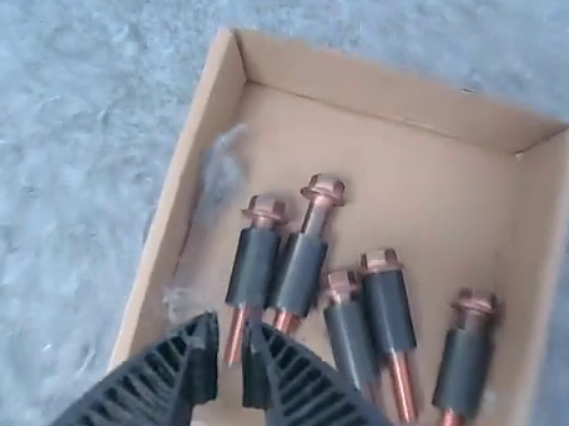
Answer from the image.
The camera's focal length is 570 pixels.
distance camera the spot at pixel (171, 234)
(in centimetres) 24.9
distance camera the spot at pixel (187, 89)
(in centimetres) 30.5
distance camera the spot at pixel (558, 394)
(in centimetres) 26.1
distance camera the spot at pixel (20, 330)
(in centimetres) 26.9
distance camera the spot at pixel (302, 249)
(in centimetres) 26.4
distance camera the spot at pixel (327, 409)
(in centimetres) 10.0
